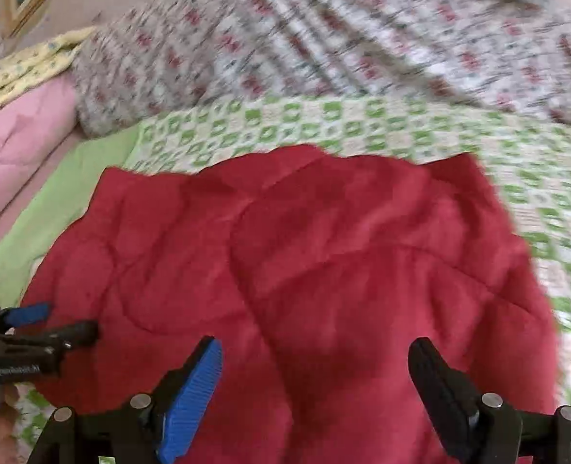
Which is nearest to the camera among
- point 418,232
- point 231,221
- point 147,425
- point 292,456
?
point 147,425

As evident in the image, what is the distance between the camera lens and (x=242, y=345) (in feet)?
0.476

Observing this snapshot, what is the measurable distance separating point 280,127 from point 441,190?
395 millimetres

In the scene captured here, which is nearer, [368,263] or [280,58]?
[368,263]

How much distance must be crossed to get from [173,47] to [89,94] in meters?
0.317

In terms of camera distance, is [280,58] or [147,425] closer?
[147,425]

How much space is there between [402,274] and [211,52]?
1.903 ft

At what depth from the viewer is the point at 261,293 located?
0.166 m

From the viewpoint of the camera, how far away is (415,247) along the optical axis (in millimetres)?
169

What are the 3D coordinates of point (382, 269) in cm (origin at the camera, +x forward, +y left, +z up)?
(16.0, -5.4, -2.0)

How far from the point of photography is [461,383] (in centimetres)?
6.7

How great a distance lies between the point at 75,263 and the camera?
23.5 centimetres

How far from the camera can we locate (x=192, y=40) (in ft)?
1.673

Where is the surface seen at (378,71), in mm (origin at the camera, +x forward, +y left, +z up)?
(494, -169, 314)

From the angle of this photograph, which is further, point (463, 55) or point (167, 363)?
point (463, 55)

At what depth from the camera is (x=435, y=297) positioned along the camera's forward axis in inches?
5.71

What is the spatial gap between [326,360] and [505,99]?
606 mm

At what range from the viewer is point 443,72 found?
1.465 feet

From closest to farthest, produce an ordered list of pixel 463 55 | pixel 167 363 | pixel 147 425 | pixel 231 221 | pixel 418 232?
pixel 147 425 < pixel 167 363 < pixel 418 232 < pixel 231 221 < pixel 463 55

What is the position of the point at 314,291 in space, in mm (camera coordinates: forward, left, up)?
(158, -15, -32)

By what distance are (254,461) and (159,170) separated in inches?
21.99

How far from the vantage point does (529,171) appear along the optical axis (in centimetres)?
33.1

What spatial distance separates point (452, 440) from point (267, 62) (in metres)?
0.615
